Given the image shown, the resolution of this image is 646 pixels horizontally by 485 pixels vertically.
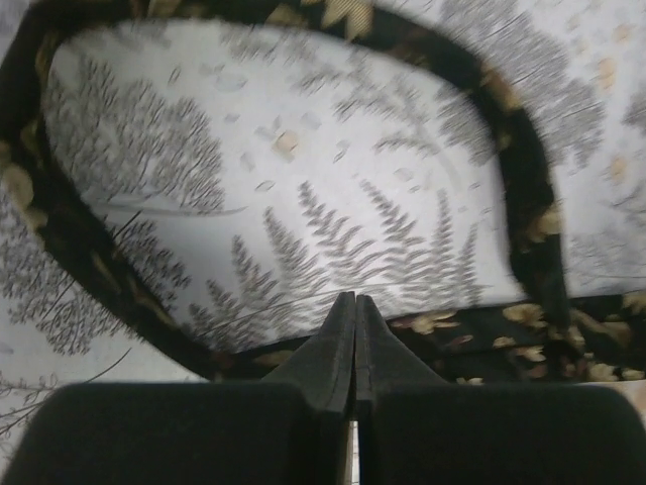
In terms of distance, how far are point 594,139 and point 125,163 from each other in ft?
0.824

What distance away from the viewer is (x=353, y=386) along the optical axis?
75mm

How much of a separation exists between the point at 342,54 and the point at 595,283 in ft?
0.683

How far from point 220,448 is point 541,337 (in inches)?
9.99

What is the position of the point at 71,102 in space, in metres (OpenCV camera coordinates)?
(-0.089, -0.050, 0.163)

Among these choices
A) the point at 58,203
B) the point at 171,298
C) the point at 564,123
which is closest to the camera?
the point at 58,203

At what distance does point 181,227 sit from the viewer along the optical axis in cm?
17.9

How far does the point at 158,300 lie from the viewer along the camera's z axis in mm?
178

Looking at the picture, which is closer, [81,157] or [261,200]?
[81,157]

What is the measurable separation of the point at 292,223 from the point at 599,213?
195mm

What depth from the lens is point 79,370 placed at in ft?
0.567

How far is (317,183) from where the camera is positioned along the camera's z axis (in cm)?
19.5

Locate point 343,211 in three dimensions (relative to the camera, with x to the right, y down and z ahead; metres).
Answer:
(0.010, -0.014, 0.200)

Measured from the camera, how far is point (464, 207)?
0.726 feet

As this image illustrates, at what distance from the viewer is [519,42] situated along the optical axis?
222mm

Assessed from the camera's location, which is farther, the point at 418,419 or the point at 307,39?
the point at 307,39

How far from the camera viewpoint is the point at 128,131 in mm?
169
